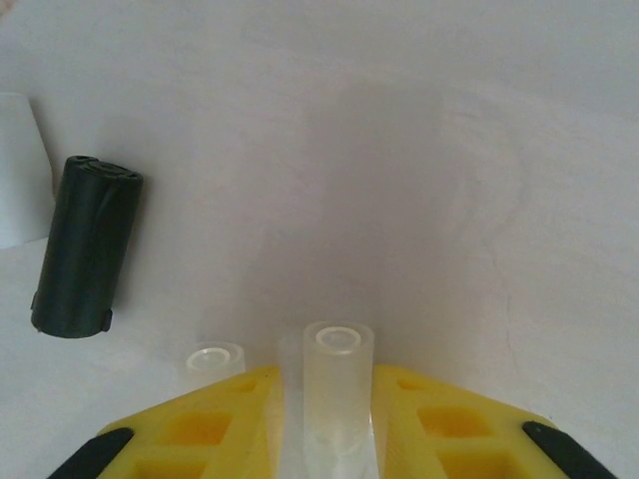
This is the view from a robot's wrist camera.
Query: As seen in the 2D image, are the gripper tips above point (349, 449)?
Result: yes
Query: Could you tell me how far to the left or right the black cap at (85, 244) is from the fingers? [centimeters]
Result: 5.0 centimeters to the left
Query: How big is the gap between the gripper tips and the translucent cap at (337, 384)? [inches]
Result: 0.2 inches
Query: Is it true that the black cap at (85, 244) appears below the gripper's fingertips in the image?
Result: no
